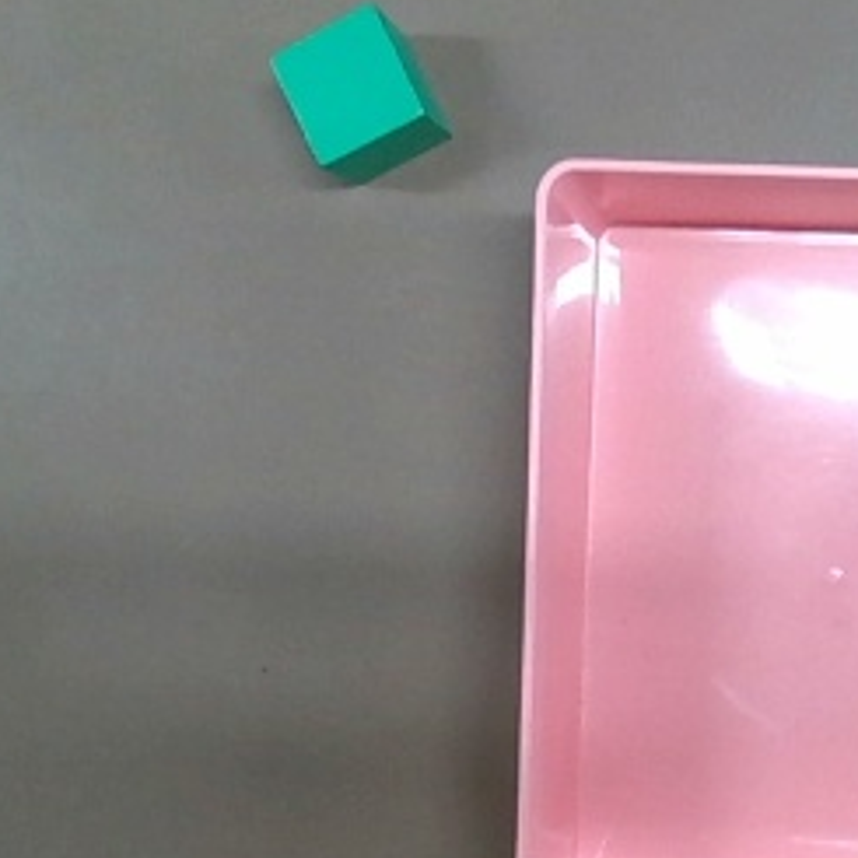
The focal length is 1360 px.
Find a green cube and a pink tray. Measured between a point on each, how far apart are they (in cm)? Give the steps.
Green cube: at (358, 96), depth: about 53.9 cm
Pink tray: at (856, 520), depth: about 59.2 cm
Offset across the image: about 26.5 cm
Depth offset = 59.2 - 53.9 = 5.3 cm
Distance = sqrt(offset across the image^2 + depth offset^2) = sqrt(26.5^2 + 5.3^2) = 27.0 cm
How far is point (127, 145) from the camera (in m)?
0.60
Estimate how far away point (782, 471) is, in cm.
59.2
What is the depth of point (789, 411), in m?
0.59
